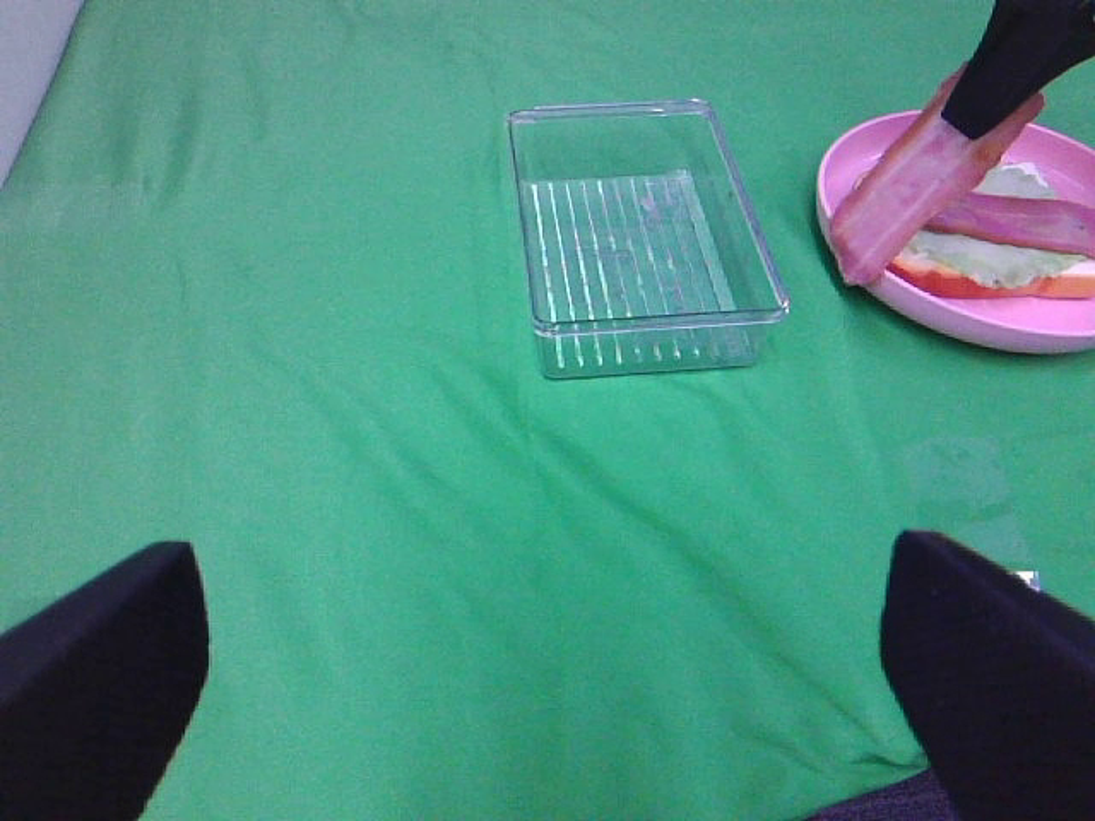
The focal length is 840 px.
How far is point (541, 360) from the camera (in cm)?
46.2
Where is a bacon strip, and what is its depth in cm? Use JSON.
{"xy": [933, 163], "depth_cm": 43.6}
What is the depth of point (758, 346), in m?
0.459
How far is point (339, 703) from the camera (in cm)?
34.9
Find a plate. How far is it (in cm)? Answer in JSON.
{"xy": [1017, 324], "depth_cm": 45.4}
